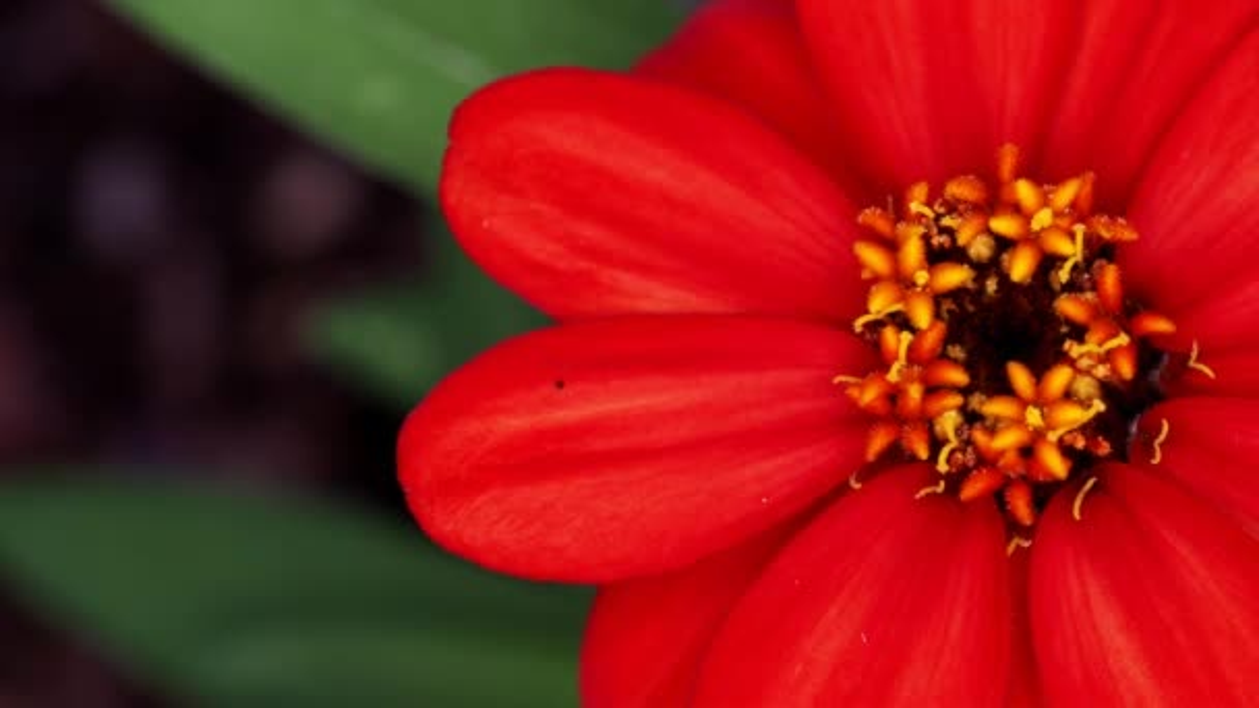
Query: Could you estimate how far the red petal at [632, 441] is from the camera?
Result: Approx. 4 inches.
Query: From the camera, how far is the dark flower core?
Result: Approx. 5 inches.
